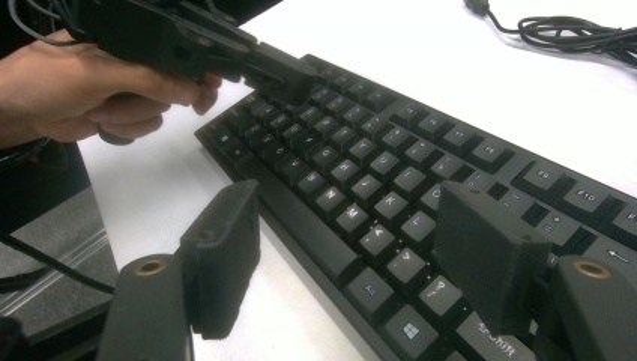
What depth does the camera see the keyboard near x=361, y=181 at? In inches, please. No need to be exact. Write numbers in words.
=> Seven inches.
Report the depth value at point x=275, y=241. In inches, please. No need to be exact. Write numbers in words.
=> Eight inches.
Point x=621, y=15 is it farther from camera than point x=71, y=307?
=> No.
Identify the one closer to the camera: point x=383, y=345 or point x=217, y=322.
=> Point x=217, y=322.
